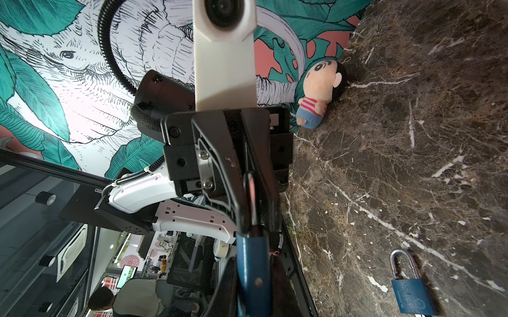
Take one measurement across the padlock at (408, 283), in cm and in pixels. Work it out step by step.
Actual size ≈ 3.6 cm
Endpoints: (394, 290), (421, 279)
Size in the image = √((421 - 394)² + (290 - 279)²) = 29 px
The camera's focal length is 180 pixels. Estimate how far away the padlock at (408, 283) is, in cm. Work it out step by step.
Distance = focal length · actual size / size in the image = 180 · 3.6 / 29 = 22.3 cm
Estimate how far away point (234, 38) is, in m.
0.104
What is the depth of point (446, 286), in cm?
20.9
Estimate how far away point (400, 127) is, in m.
0.317
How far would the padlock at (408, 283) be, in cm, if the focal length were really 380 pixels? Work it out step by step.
Distance = focal length · actual size / size in the image = 380 · 3.6 / 29 = 47.2 cm
